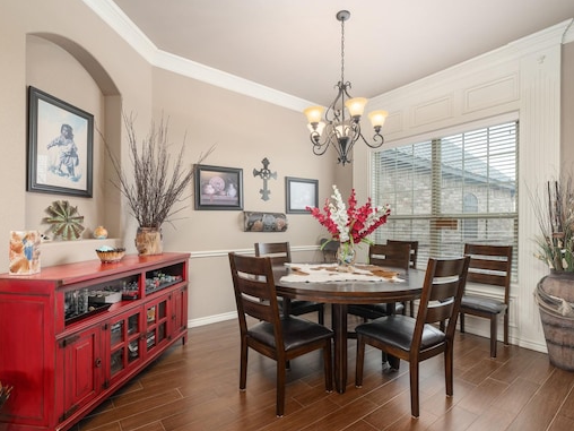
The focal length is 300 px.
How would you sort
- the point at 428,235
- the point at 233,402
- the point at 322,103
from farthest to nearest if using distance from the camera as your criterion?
the point at 322,103 → the point at 428,235 → the point at 233,402

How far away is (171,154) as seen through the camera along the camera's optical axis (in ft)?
11.1

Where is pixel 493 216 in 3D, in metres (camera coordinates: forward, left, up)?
(3.36, -2.27, -0.02)

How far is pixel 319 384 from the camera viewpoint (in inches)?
89.8

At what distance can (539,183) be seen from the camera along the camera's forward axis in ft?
9.83

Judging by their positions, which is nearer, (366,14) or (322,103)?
(366,14)

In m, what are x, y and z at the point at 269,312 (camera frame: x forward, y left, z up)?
(1.94, 0.11, -0.63)

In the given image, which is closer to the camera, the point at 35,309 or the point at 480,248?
the point at 35,309

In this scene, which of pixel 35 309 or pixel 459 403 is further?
pixel 459 403

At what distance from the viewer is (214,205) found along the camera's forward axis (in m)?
3.68

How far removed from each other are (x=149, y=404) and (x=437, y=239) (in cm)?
353

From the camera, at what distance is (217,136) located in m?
3.76

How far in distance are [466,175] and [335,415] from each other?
304 cm

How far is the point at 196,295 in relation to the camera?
351 cm

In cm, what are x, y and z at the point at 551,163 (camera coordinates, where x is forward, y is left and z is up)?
(293, -253, 49)

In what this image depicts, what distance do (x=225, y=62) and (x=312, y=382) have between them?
3.40 metres

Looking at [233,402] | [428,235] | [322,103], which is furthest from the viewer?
[322,103]

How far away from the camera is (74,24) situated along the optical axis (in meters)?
2.28

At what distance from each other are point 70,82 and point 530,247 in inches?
175

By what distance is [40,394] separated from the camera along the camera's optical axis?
1.52 meters

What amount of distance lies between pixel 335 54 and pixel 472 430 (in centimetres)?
345

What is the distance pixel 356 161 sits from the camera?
4780 mm

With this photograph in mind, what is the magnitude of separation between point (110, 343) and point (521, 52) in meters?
4.48
